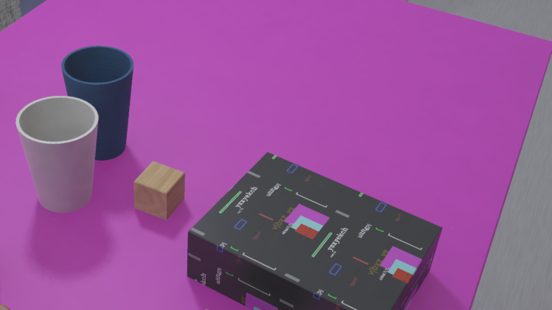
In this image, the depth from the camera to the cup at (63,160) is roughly 77 centimeters.
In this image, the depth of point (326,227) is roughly 75 centimeters.
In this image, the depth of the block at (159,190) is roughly 81 centimeters.
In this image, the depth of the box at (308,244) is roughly 73 centimeters.
